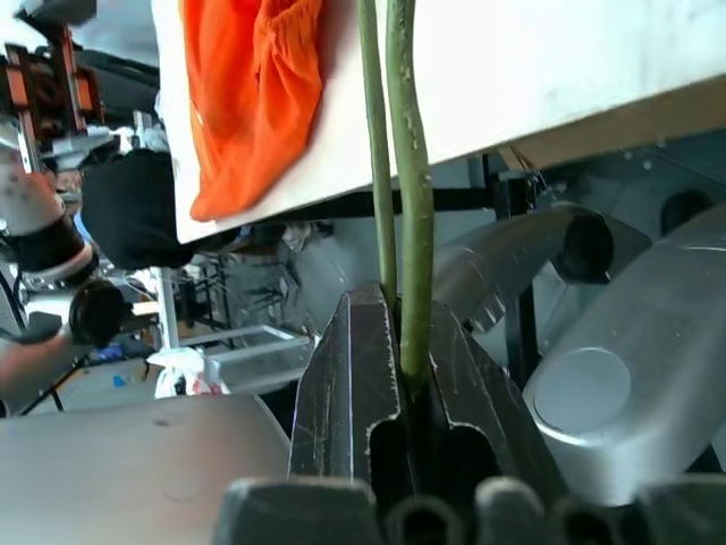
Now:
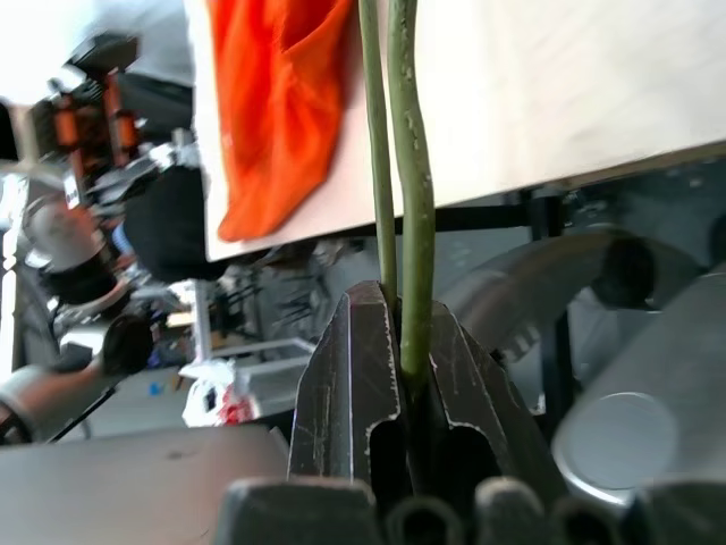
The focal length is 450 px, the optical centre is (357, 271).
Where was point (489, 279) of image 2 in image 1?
[457, 257]
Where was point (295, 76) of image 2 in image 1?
[276, 47]
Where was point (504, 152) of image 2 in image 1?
[478, 116]
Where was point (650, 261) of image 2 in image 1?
[608, 237]
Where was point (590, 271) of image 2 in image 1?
[553, 247]
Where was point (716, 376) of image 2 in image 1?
[666, 329]
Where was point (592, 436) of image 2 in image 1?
[557, 390]
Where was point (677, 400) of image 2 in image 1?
[633, 352]
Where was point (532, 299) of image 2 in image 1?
[499, 272]
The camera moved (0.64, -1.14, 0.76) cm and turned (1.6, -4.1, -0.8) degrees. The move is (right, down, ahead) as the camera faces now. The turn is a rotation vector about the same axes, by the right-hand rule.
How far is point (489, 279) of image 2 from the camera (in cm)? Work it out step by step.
Match in image 1: (457, 257)
Lens distortion: small
Corrected for the turn = (457, 257) rotated by (-1.6, 4.1, 0.8) degrees = (491, 271)
Parallax in y = 271 - 279 = -8 px, too small to triangulate
Depth ≈ 44.6 cm
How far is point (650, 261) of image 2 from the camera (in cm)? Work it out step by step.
Match in image 1: (608, 237)
Lens distortion: small
Corrected for the turn = (608, 237) rotated by (-1.6, 4.1, 0.8) degrees = (652, 252)
Parallax in y = 252 - 261 = -9 px, too small to triangulate
Depth ≈ 51.0 cm
